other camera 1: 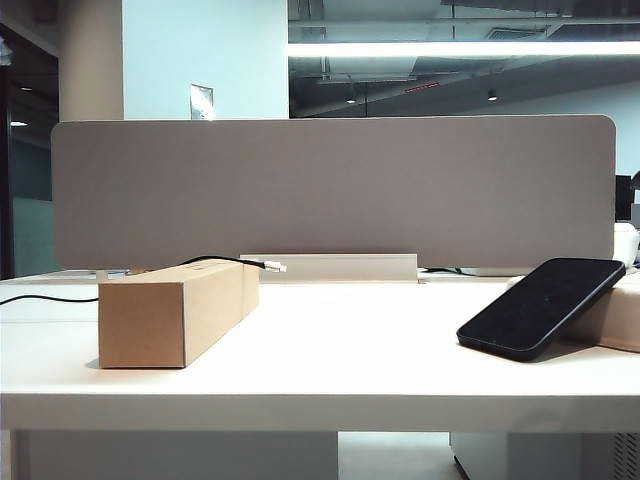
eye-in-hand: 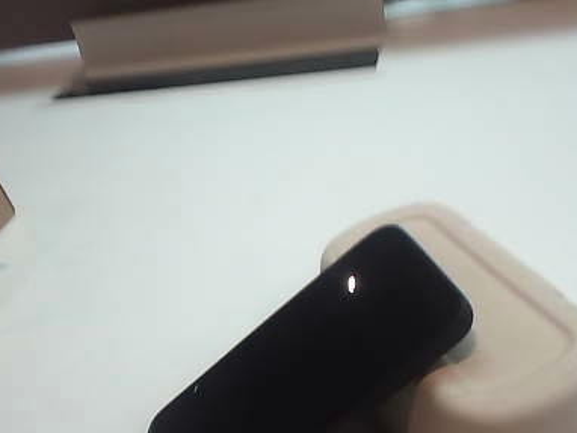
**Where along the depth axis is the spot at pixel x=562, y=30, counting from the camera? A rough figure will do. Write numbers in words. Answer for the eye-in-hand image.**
Sixty-five centimetres.

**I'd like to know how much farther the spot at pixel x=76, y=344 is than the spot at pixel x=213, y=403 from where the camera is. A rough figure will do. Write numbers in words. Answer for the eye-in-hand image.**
Eleven centimetres.

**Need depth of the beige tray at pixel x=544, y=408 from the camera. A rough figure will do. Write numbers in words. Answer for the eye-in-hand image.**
Twenty-six centimetres.

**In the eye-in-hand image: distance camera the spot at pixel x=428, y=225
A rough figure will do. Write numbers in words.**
Thirty-six centimetres.

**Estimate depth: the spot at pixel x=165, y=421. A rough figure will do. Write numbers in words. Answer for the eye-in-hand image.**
Thirty-four centimetres.

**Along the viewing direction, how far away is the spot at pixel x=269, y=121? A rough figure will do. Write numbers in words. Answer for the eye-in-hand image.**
Sixty-three centimetres.

